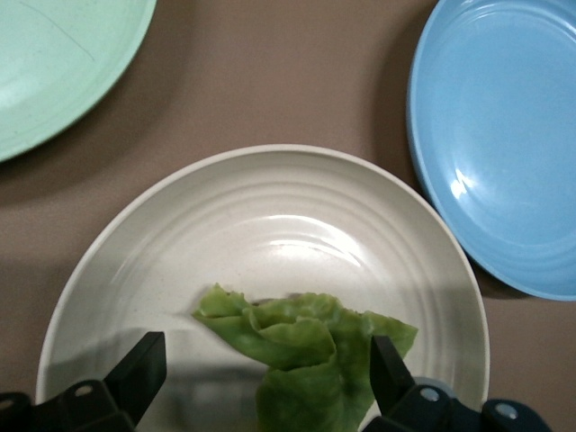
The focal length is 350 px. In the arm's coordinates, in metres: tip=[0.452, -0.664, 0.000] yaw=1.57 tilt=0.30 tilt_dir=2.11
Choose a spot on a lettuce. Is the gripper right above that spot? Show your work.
Lettuce: at (312, 341)
Going straight down, the gripper lands at: (268, 351)
Error right in the picture ≈ 0.011 m
Error up in the picture ≈ 0.012 m
Picture right, in the arm's axes = (cos(yaw), sin(yaw)) = (cos(1.57), sin(1.57)) = (0.001, 1.000)
Picture up, in the arm's axes = (-sin(yaw), cos(yaw)) = (-1.000, 0.001)
Move = error right * picture right + error up * picture up = 0.011 * (0.001, 1.000) + 0.012 * (-1.000, 0.001) = (-0.012, 0.011) m
Target = tip + move = (0.452, -0.664) + (-0.012, 0.011) = (0.440, -0.653) m
Distance to move = sqrt((-0.012)^2 + 0.011^2) = 0.016 m
Lined up (within 0.02 m)? 0.016 < 0.02, so yes
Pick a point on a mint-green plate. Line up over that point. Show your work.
Mint-green plate: at (67, 49)
Going straight down, the gripper lands at: (268, 351)
Error right in the picture ≈ -0.088 m
Error up in the picture ≈ 0.138 m
Picture right, in the arm's axes = (cos(yaw), sin(yaw)) = (cos(1.57), sin(1.57)) = (0.001, 1.000)
Picture up, in the arm's axes = (-sin(yaw), cos(yaw)) = (-1.000, 0.001)
Move = error right * picture right + error up * picture up = -0.088 * (0.001, 1.000) + 0.138 * (-1.000, 0.001) = (-0.138, -0.088) m
Target = tip + move = (0.452, -0.664) + (-0.138, -0.088) = (0.314, -0.752) m
Distance to move = sqrt((-0.138)^2 + (-0.088)^2) = 0.164 m
Already lined up (within 0.02 m)? 0.164 >= 0.02, so no
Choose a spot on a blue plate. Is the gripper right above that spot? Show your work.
Blue plate: at (492, 85)
Going straight down, the gripper lands at: (268, 351)
Error right in the picture ≈ 0.141 m
Error up in the picture ≈ 0.144 m
Picture right, in the arm's axes = (cos(yaw), sin(yaw)) = (cos(1.57), sin(1.57)) = (0.001, 1.000)
Picture up, in the arm's axes = (-sin(yaw), cos(yaw)) = (-1.000, 0.001)
Move = error right * picture right + error up * picture up = 0.141 * (0.001, 1.000) + 0.144 * (-1.000, 0.001) = (-0.144, 0.141) m
Target = tip + move = (0.452, -0.664) + (-0.144, 0.141) = (0.308, -0.523) m
Distance to move = sqrt((-0.144)^2 + 0.141^2) = 0.202 m
Lined up (within 0.02 m)? 0.202 >= 0.02, so no
